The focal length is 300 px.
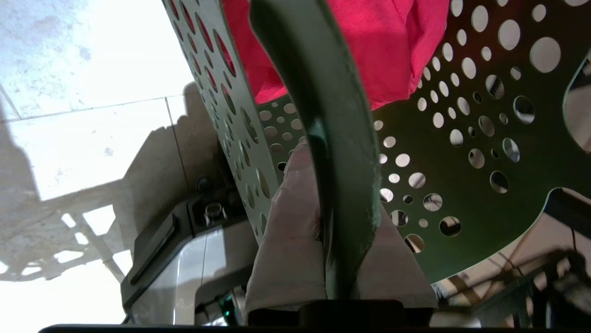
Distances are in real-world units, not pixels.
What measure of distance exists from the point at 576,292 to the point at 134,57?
755 millimetres

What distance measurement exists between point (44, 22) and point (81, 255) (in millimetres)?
426

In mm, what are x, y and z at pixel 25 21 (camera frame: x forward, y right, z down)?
(429, -386, -210)

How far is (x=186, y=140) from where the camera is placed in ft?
1.952

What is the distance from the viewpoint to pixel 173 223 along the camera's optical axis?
399 mm

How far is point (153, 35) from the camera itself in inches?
19.62

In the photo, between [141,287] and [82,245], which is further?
[82,245]

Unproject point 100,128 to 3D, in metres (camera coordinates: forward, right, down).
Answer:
(0.531, -0.346, -0.072)

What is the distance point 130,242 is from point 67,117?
272mm

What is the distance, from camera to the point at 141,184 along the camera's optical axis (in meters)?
0.594

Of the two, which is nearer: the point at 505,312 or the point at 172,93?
the point at 505,312

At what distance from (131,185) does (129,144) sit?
83mm

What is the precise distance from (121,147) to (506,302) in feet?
2.198

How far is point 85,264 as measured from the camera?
61.0cm

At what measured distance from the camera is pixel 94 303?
65.6 centimetres

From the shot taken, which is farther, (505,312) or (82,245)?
(82,245)

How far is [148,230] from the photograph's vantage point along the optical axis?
2.017ft

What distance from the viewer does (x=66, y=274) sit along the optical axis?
1.980 ft

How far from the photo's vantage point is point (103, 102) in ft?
1.675

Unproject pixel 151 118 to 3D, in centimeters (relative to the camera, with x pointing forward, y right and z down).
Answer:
(55.7, -26.8, -9.4)

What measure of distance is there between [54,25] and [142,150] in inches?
8.99
